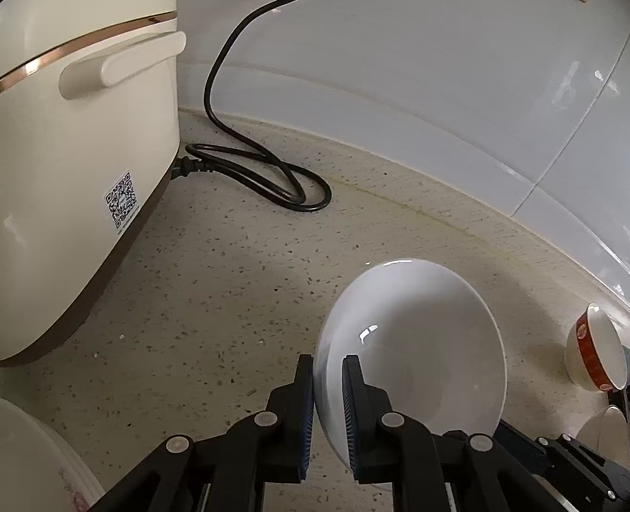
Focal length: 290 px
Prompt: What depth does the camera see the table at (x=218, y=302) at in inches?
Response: It's about 7.2 inches away.

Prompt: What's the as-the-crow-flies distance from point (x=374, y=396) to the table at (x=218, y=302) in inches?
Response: roughly 5.1 inches

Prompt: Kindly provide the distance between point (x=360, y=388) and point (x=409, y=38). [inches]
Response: Close to 10.6 inches.

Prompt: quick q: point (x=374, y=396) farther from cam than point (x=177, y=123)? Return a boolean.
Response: False

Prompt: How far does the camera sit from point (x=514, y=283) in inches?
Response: About 10.8 inches from the camera.

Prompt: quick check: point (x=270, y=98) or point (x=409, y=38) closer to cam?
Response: Point (x=409, y=38) is closer.

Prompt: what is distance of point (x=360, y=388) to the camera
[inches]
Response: Its depth is about 3.4 inches.

